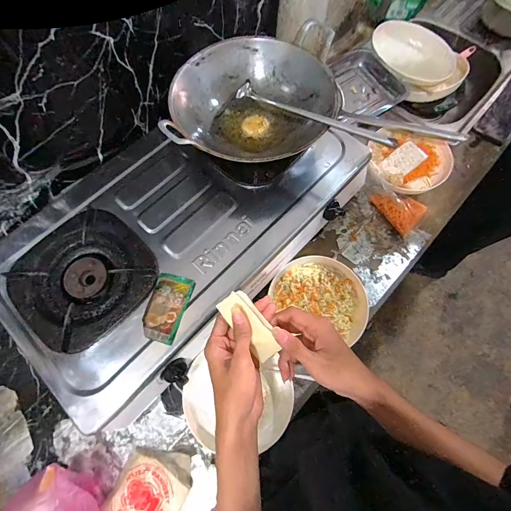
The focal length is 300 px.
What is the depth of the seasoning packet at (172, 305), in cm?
49.1
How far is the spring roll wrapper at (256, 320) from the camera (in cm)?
37.2
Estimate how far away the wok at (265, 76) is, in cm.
56.0
